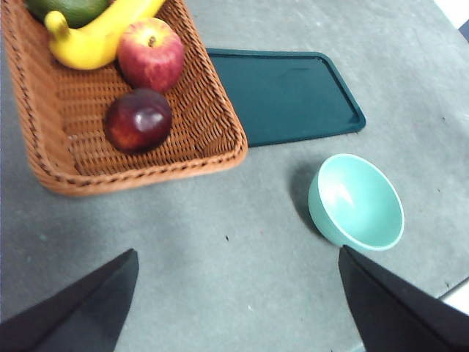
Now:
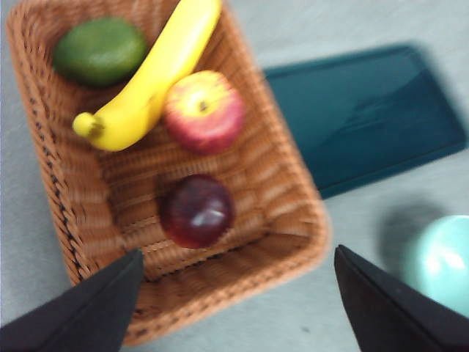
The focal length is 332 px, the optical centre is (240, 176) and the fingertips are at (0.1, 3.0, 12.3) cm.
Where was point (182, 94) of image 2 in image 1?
[135, 28]
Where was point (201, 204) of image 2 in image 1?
[144, 104]
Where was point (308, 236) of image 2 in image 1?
[229, 147]
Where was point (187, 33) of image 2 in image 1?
out of view
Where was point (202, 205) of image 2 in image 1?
[145, 105]
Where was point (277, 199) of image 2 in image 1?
[207, 129]
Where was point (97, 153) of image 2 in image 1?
[55, 78]
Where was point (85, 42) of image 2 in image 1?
out of view
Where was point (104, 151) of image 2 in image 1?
[62, 73]
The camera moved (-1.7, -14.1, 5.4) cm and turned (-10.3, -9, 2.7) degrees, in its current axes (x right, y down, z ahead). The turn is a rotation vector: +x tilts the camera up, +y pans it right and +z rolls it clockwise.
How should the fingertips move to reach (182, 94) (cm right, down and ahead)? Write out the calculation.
Match in image 1: (135, 28)
Lens distortion: small
With the camera's turn undone = (135, 28) rotated by (10.3, 9, -2.7) degrees = (174, -38)
Disparity in y = -38 - 94 = -132 px
Pixels from centre = -38 - 176 = -214 px
Depth = (focal length × move down - pixels from centre × move ahead) / disparity = (332 × (-14.1) - (-214) × 5.4) / (-132) = (-4681.2 - (-1155.6)) / (-132) = -3525.6 / (-132) = 26.7 cm
Right of the camera = (x - centre x) × depth / focal length = (182 - 240) × 26.7 / 332 = -4.7 cm
Down from the camera = (y - centre y) × depth / focal length = (94 - 176) × 26.7 / 332 = -6.6 cm
Offset = (right, down, depth) - fingertips = (-4.7, -6.6, 26.7) - (0.1, 3.0, 12.3) = (-4.8, -9.6, 14.4) cm
Between the fingers? no
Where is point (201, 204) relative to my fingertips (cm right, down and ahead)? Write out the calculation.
Match in image 1: (144, 104)
Lens distortion: small
With the camera's turn undone = (144, 104) rotated by (10.3, 9, -2.7) degrees = (190, 45)
Disparity in y = 45 - 204 = -159 px
Pixels from centre = 45 - 176 = -131 px
Depth = (focal length × move down - pixels from centre × move ahead) / disparity = (332 × (-14.1) - (-131) × 5.4) / (-159) = (-4681.2 - (-707.4)) / (-159) = -3973.8 / (-159) = 25.0 cm
Right of the camera = (x - centre x) × depth / focal length = (201 - 240) × 25.0 / 332 = -2.9 cm
Down from the camera = (y - centre y) × depth / focal length = (204 - 176) × 25.0 / 332 = 2.1 cm
Offset = (right, down, depth) - fingertips = (-2.9, 2.1, 25.0) - (0.1, 3.0, 12.3) = (-3.0, -0.9, 12.7) cm
Between the fingers? no
